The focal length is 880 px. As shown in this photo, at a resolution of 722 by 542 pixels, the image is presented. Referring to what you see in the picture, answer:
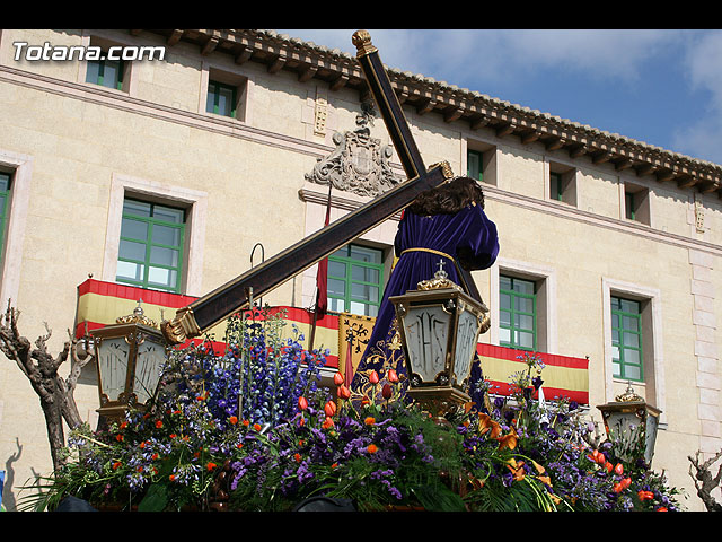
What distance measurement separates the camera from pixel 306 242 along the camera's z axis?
18.4 ft

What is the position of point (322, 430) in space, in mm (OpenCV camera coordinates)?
(-161, 658, 3619)

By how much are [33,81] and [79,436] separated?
9.67 metres

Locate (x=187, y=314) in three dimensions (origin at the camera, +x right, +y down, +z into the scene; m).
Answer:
(-0.98, 0.24, 4.95)

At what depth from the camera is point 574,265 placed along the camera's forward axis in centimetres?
1747

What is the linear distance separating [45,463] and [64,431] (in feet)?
1.63

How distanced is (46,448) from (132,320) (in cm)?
768

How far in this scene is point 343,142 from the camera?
50.8 ft

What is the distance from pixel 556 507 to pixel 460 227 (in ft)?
8.58

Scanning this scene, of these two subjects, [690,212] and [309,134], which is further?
[690,212]

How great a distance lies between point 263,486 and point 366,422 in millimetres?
503

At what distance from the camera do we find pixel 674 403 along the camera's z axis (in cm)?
1764

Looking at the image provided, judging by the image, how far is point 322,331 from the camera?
1349cm

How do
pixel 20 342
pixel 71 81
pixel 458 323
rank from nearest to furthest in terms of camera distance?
1. pixel 458 323
2. pixel 20 342
3. pixel 71 81

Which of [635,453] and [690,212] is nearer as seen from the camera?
[635,453]

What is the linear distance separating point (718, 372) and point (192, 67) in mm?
12390

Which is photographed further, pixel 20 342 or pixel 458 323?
pixel 20 342

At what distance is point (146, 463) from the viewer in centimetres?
423

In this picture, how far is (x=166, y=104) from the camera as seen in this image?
14.2 m

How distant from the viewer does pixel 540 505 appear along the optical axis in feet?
11.6

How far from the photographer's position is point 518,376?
15.0ft

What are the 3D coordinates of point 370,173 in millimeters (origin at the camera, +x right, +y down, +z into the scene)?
(169, -1720, 15469)

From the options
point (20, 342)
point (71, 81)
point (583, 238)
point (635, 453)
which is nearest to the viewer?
point (635, 453)
